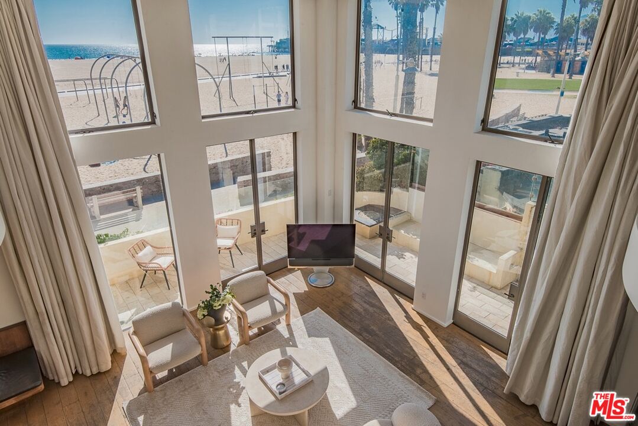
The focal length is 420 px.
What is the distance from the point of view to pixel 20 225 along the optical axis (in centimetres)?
448

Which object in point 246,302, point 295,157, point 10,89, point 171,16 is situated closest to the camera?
point 10,89

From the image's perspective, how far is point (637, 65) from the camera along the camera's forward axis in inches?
134

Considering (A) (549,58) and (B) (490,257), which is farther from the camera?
(B) (490,257)

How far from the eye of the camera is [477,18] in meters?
4.65

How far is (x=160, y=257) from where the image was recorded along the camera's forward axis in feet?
19.9

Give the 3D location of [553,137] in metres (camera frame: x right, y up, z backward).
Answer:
(2.51, 0.81, -4.48)

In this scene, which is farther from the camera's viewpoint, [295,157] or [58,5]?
[295,157]

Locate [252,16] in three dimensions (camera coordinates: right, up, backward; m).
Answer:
(-0.94, 2.79, -5.96)

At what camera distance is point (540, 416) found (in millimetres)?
4633

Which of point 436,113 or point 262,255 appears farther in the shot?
point 262,255

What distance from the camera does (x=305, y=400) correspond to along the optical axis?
4.43 m

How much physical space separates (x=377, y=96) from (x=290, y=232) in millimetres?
2530

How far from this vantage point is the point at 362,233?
738 centimetres

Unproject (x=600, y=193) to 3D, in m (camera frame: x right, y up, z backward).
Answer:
(2.55, 0.18, -3.79)

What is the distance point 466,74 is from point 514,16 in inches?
28.7

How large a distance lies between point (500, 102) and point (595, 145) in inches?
53.7

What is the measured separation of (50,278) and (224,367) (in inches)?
91.0

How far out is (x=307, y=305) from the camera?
6605mm

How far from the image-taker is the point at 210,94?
19.1 ft

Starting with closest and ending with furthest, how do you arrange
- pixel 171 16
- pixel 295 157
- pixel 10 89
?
pixel 10 89 → pixel 171 16 → pixel 295 157

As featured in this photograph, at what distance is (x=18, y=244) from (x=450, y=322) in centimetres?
557

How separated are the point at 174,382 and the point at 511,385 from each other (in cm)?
401
